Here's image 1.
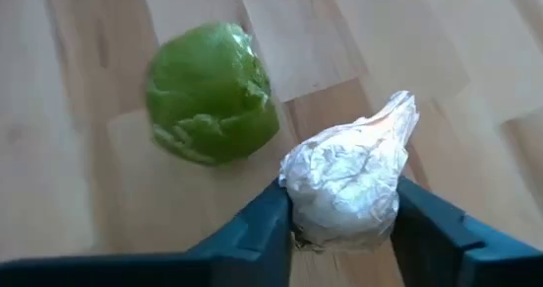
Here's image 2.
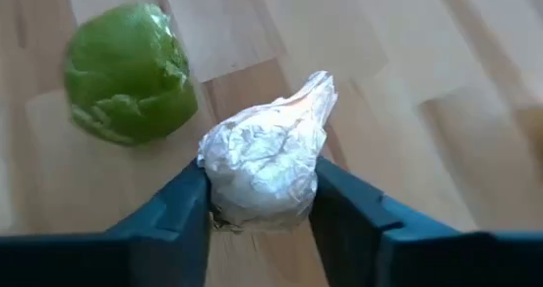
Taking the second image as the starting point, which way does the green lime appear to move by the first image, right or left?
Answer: right
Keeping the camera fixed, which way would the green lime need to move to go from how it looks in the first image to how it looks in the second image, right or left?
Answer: left
